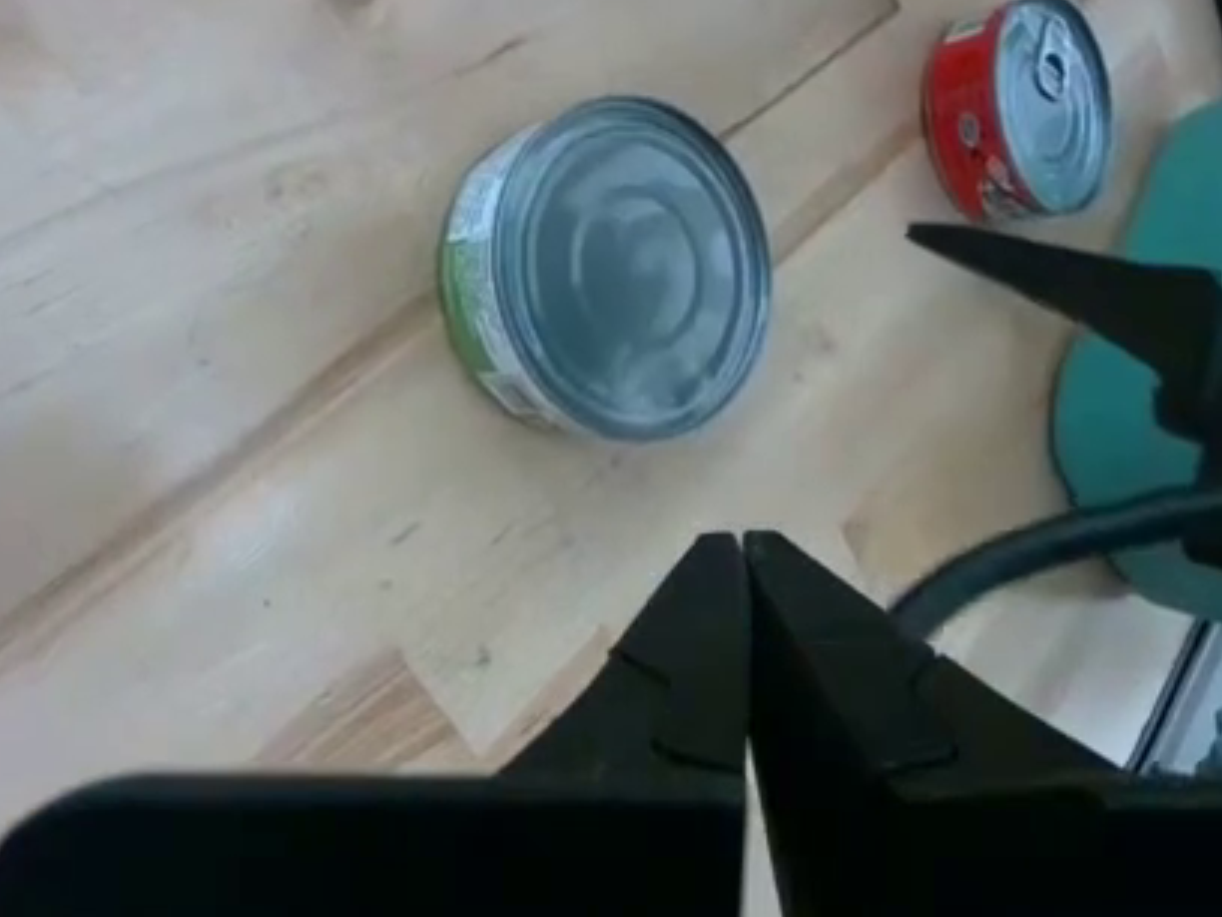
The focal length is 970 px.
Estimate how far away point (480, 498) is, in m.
0.247
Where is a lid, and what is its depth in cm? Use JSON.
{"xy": [1055, 94], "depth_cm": 37.1}
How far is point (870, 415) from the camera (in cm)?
34.4
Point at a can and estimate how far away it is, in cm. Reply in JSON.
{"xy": [603, 241], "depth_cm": 23.0}
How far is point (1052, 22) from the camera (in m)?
0.368
